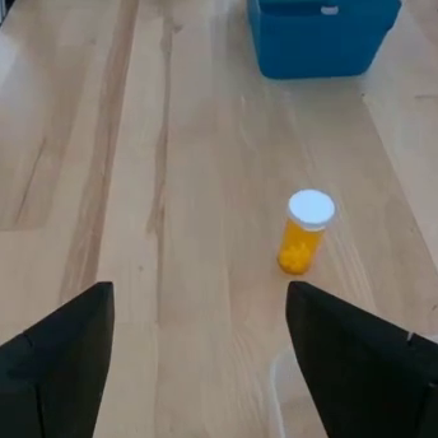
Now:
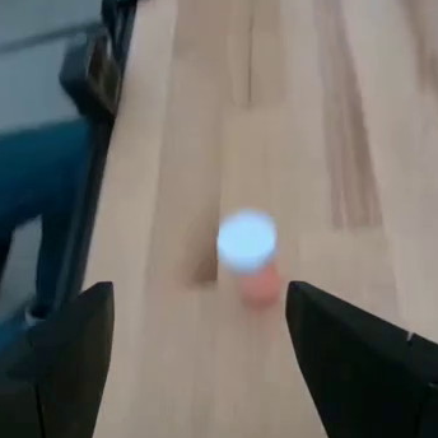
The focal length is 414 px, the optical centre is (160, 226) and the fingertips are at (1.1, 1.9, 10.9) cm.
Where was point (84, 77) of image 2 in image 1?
out of view
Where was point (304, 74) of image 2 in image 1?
[67, 205]
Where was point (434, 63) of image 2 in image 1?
[162, 214]
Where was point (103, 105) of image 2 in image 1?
out of view
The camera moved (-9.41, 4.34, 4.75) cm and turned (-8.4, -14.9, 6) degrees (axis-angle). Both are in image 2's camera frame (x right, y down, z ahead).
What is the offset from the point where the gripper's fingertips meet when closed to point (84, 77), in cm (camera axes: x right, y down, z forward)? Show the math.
Same point in image 1: out of view, so can't triangulate
Estimated depth ≈ 30.5 cm
Right of the camera = (x − centre x) × depth / focal length = (84 − 160) × 30.5 / 414 = -5.6 cm
Down from the camera = (y − centre y) × depth / focal length = (77 − 226) × 30.5 / 414 = -11.0 cm
Offset = (right, down, depth) − fingertips = (-5.6, -11.0, 30.5) − (1.1, 1.9, 10.9) = (-6.7, -12.9, 19.6) cm
Between the fingers? no
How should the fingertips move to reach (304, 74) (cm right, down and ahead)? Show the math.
Same point in image 1: (67, 205)
Lens distortion: small
Corrected for the turn = (67, 205) rotated by (8.4, 14.9, -6) degrees = (171, 149)
Disparity in x = 171 − 304 = -133 px
Pixels from centre = 171 − 160 = 11 px
Depth = (focal length × move right − pixels from centre × move ahead) / disparity = (414 × (-9.41) − 11 × 4.75) / (-133) = (-3895.74 − 52.25) / (-133) = -3947.99 / (-133) = 29.7 cm
Right of the camera ≈ 10.5 cm
Down from the camera ≈ -11.0 cm
Offset = (right, down, depth) − fingertips = (10.5, -11.0, 29.7) − (1.1, 1.9, 10.9) = (9.4, -12.9, 18.8) cm
Between the fingers? no
